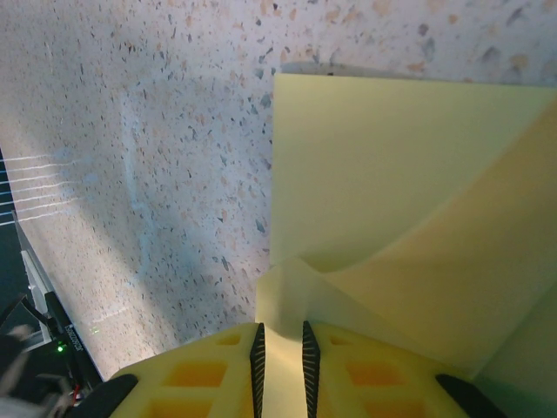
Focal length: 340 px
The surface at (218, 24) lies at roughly 4 inches from the camera.
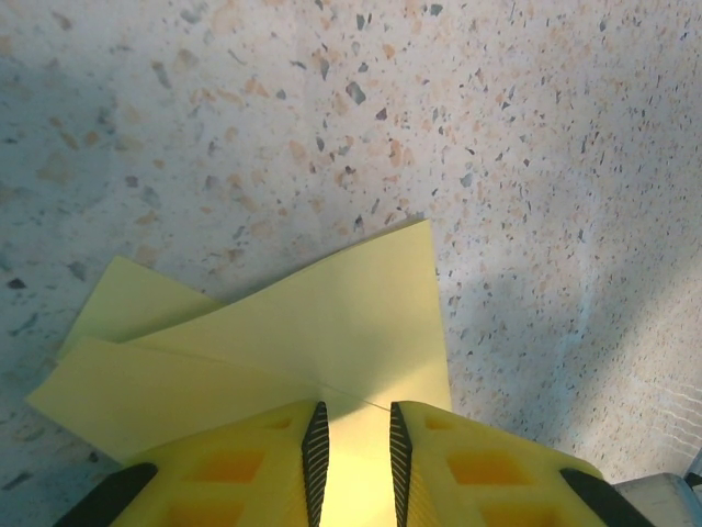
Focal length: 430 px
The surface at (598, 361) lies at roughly 8 inches from the camera.
